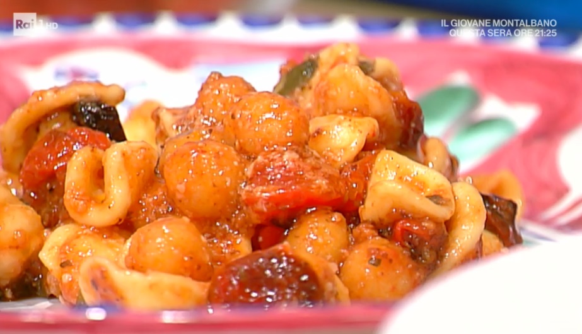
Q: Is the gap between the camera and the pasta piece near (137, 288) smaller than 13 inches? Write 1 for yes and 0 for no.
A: 1
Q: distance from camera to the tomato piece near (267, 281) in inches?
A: 9.9 inches
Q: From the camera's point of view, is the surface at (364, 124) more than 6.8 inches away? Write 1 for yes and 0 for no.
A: 1
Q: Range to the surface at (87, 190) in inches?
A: 11.2 inches
